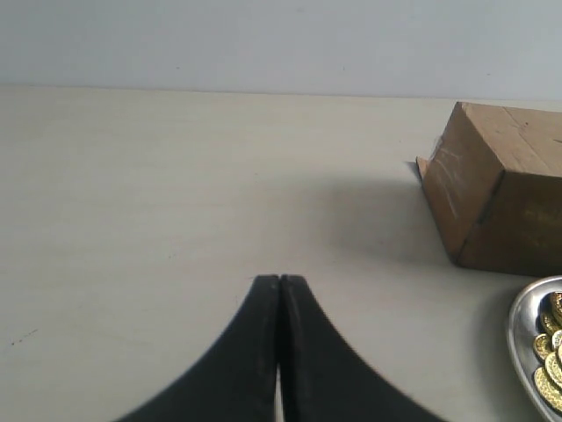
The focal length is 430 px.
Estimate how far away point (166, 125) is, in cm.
57.3
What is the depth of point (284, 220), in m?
0.433
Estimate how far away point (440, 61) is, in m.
0.705
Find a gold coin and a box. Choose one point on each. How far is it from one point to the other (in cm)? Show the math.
Gold coin: pixel (541, 345), depth ≈ 32.8 cm
Box: pixel (493, 173), depth ≈ 35.6 cm
Difference in the image plane ≈ 13.2 cm
Depth difference = 35.6 - 32.8 = 2.8 cm
Total distance = √(difference in the image plane² + depth difference²) = √(13.2² + 2.8²) = 13.5 cm
